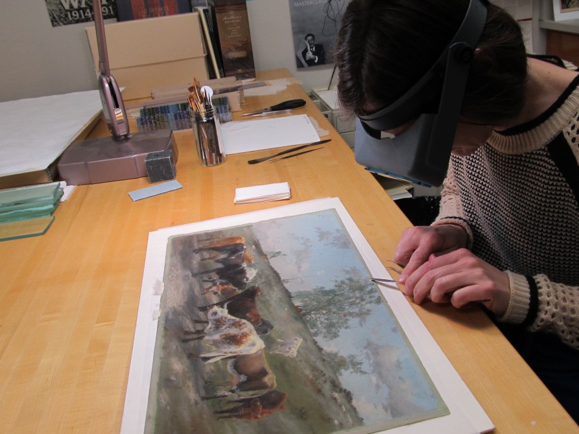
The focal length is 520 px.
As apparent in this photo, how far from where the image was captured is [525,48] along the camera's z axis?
668mm

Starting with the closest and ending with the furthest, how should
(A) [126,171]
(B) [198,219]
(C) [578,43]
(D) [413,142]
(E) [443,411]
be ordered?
(E) [443,411]
(D) [413,142]
(B) [198,219]
(A) [126,171]
(C) [578,43]

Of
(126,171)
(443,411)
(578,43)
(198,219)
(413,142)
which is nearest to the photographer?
(443,411)

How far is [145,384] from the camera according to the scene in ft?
2.02

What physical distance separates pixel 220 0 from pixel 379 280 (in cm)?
141

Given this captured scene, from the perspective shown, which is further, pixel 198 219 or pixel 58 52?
pixel 58 52

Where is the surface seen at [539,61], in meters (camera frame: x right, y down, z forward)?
(0.37, -0.23, 0.77)

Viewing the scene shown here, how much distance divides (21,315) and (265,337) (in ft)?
1.29

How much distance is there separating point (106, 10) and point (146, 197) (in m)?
1.13

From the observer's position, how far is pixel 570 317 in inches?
26.2

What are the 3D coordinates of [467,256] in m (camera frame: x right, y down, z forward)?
(0.24, 0.05, 0.69)

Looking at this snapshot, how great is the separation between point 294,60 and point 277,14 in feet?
0.62

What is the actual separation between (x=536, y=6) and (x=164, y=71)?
4.82 feet

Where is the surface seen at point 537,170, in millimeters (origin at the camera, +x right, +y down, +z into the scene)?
(365, -68, 761)

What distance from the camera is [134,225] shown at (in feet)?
3.38

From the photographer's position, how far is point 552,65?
30.4 inches

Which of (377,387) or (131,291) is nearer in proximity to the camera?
(377,387)

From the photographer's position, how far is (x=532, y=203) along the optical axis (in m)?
0.79

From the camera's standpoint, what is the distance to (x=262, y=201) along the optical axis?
1.05 metres

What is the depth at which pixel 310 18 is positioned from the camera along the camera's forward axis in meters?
2.04

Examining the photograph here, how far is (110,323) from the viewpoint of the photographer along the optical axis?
746 mm

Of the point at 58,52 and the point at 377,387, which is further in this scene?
the point at 58,52

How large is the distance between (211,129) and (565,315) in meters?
0.86
